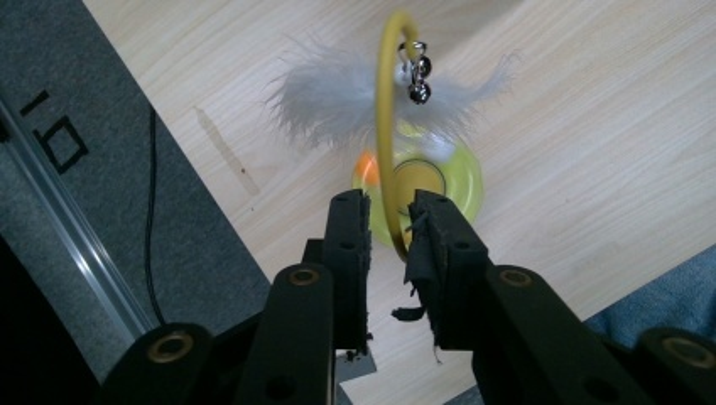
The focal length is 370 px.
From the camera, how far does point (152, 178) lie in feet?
3.21

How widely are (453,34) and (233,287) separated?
0.88 meters

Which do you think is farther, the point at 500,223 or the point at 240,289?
the point at 240,289

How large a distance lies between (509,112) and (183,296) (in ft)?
3.20

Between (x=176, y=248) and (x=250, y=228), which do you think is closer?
(x=250, y=228)

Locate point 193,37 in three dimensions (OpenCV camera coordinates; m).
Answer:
(-0.137, -0.138, 0.304)

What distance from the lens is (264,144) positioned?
0.30 meters

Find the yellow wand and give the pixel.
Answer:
[382,127]

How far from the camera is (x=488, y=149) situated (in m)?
0.29

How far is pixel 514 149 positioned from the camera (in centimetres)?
28.4

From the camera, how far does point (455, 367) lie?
0.30 meters

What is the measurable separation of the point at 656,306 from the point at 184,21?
47.0 centimetres

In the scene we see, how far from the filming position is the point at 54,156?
39.56 inches

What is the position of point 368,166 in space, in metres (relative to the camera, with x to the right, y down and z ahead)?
(0.007, -0.024, 0.241)

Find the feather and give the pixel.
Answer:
[338, 102]

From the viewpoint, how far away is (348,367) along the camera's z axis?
12.01 inches

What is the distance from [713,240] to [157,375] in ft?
1.22

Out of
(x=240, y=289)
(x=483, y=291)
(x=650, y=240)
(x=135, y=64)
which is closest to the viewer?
(x=483, y=291)

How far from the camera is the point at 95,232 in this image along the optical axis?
3.296ft
